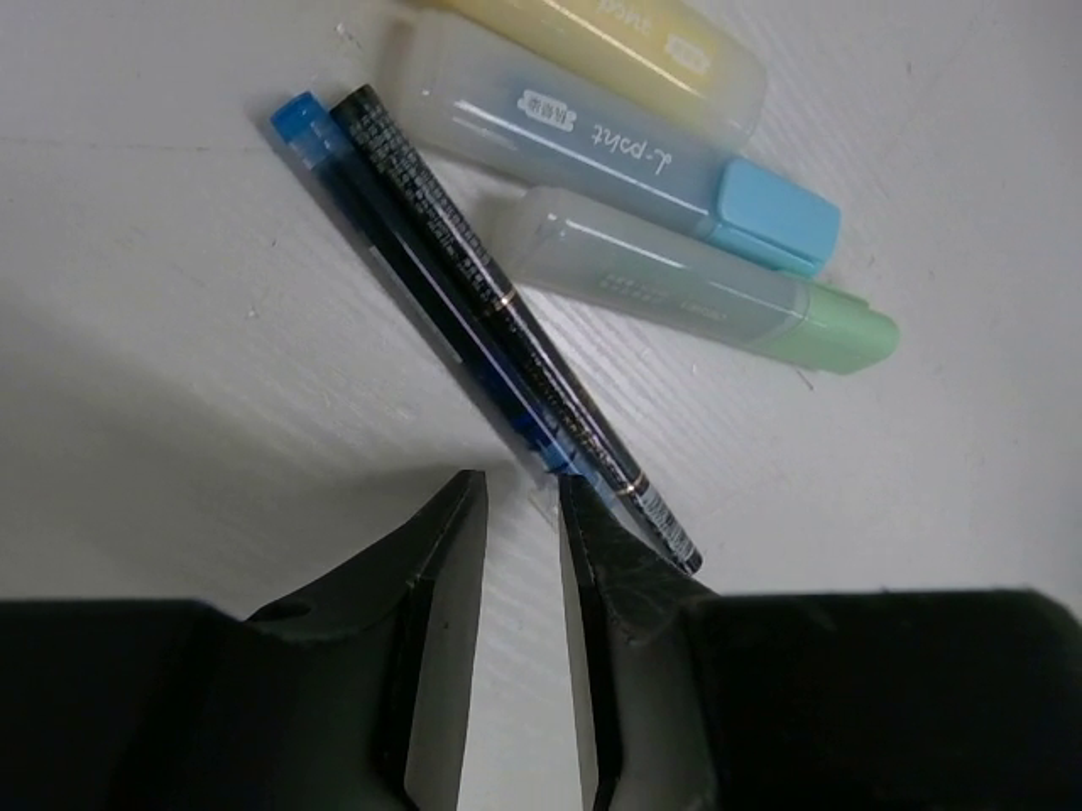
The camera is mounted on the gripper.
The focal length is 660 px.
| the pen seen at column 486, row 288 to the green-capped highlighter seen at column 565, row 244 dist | 2cm |
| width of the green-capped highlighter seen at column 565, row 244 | 2cm |
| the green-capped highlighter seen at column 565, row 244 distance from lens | 13cm |
